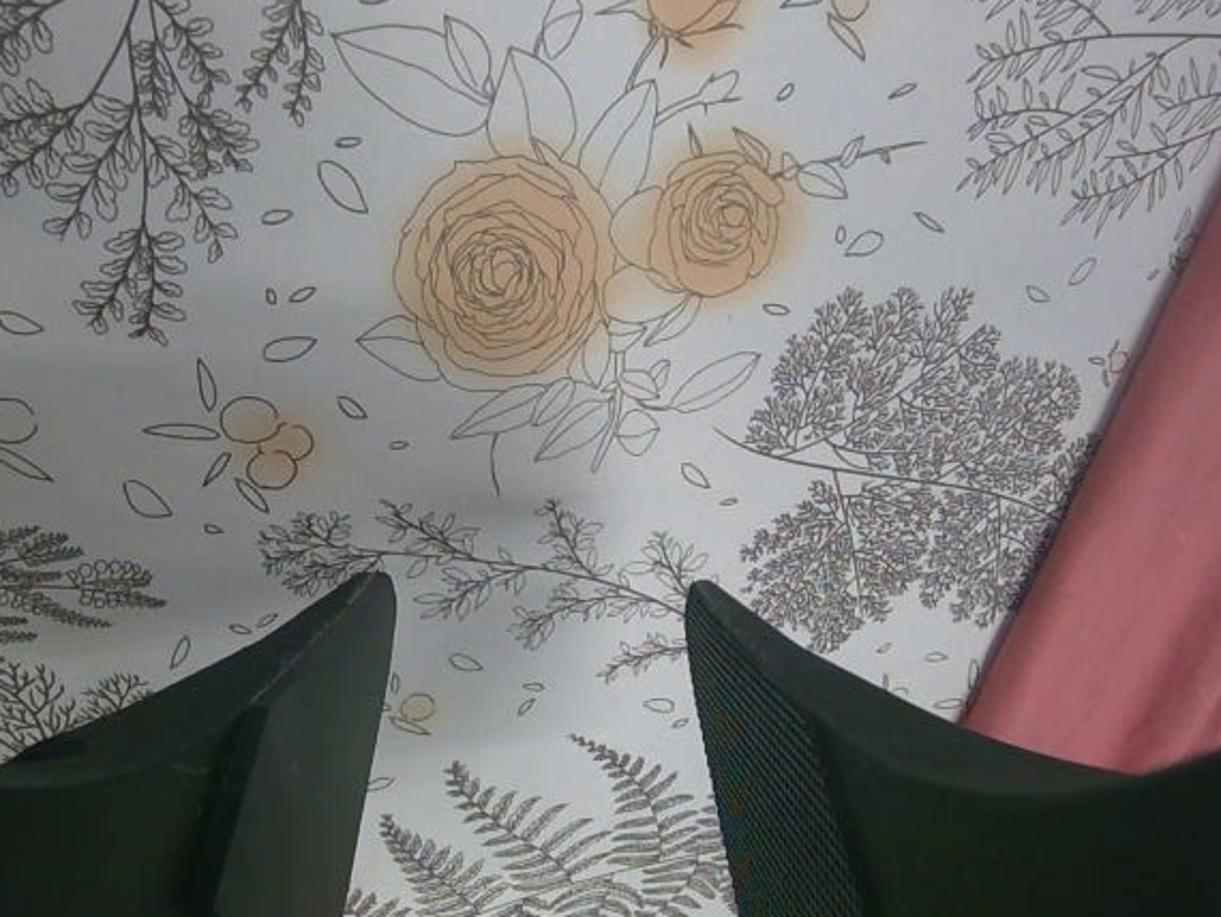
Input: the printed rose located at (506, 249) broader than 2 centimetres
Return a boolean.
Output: true
